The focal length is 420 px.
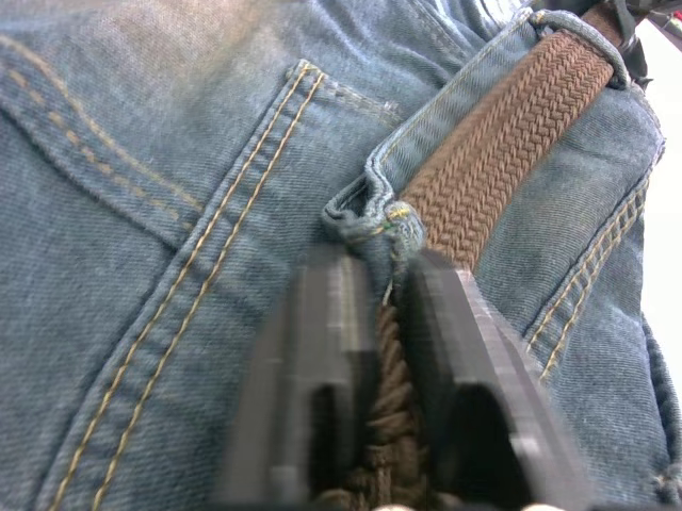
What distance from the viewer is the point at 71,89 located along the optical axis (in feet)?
0.322

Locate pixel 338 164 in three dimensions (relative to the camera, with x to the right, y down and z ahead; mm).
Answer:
(0, -26, 121)

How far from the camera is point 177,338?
0.083m

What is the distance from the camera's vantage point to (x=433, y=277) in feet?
0.233

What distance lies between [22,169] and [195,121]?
0.040m

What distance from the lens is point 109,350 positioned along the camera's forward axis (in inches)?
3.05

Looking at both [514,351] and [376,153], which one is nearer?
[514,351]

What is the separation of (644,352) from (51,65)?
0.170m

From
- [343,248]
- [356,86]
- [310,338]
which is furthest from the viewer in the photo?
[356,86]

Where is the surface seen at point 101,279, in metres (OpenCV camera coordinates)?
(-0.047, 0.005, 0.082)

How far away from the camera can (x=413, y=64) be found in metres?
0.158

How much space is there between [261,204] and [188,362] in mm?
42

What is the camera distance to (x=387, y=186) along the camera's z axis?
0.316ft

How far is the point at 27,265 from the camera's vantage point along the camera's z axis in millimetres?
80

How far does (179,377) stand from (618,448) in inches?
3.96

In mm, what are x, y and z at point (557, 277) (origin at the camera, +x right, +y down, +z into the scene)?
(61, 7, 114)

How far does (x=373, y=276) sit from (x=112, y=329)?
5.1cm

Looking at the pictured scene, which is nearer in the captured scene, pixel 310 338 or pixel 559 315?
pixel 310 338

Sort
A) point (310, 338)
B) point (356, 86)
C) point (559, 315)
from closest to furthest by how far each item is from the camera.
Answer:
1. point (310, 338)
2. point (559, 315)
3. point (356, 86)

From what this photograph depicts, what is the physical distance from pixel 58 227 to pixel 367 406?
0.233ft

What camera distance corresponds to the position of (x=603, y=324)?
0.115 metres

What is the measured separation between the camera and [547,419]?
5.6 centimetres

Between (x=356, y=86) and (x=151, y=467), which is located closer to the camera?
(x=151, y=467)
